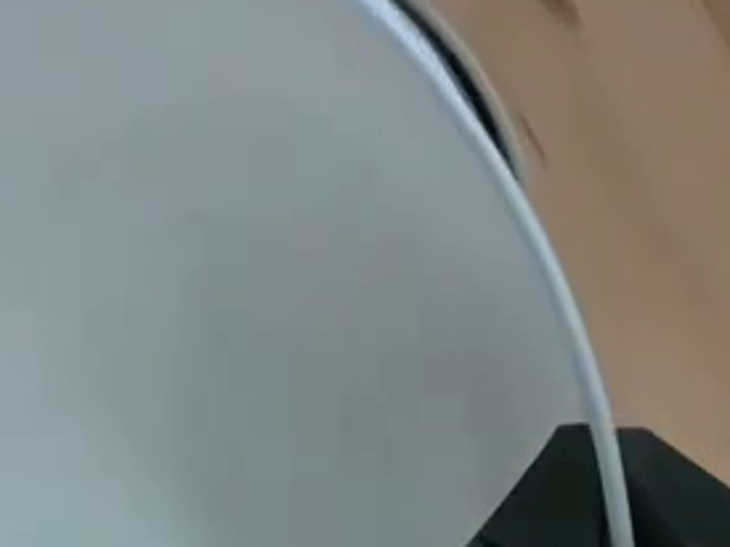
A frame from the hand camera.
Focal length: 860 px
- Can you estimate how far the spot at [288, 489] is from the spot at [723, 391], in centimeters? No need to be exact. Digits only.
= 16
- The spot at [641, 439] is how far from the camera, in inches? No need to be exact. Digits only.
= 4
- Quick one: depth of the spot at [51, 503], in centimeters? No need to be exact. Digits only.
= 16
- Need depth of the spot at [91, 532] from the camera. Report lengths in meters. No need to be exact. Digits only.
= 0.16
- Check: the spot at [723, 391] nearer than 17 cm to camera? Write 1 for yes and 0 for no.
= 0
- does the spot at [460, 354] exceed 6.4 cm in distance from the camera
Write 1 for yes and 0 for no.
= 1
